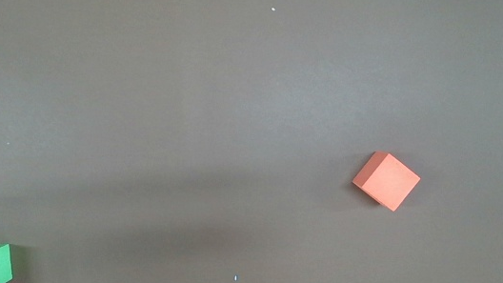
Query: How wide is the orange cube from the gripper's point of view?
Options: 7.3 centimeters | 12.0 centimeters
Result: 7.3 centimeters
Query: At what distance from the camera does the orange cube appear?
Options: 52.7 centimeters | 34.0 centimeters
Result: 52.7 centimeters
